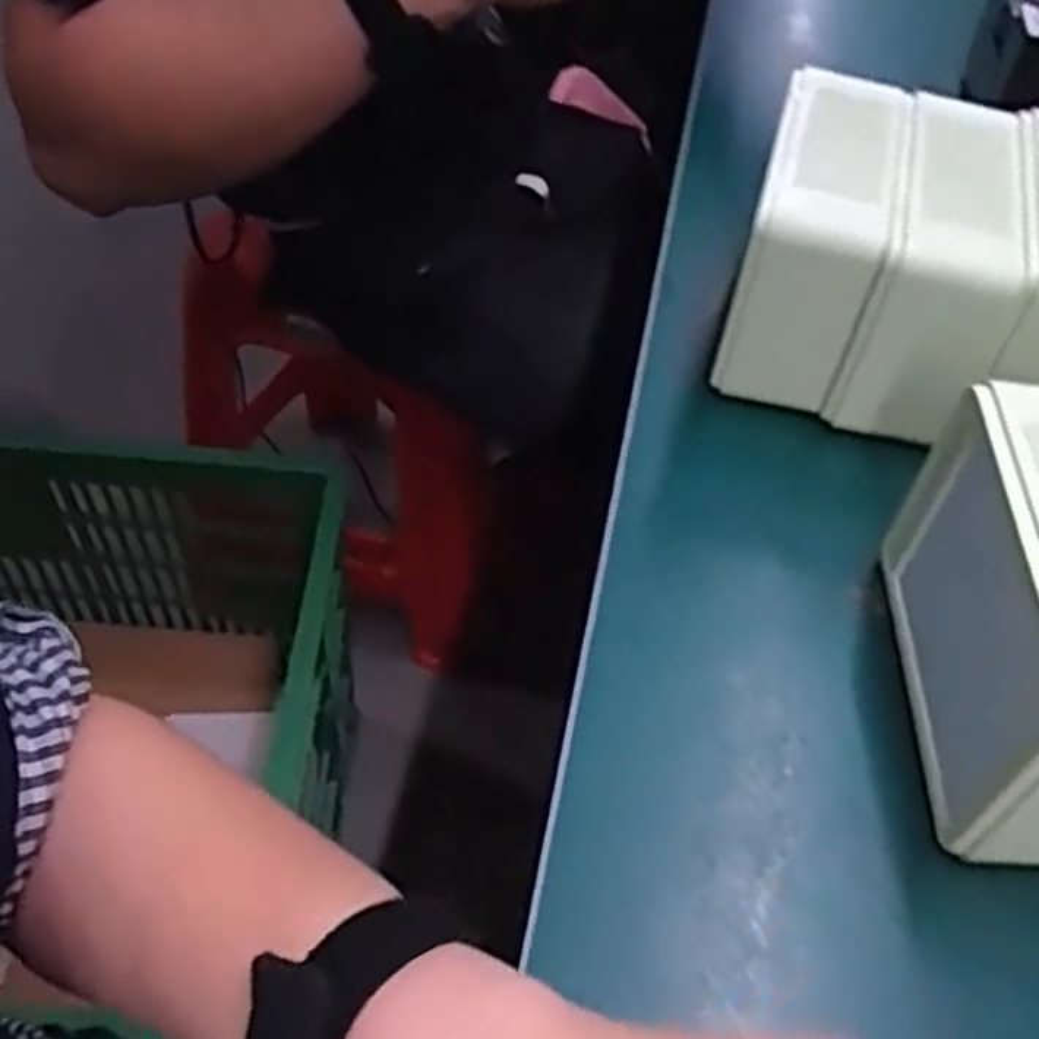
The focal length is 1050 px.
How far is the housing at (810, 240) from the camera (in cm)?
49.9
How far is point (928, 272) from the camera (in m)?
0.449
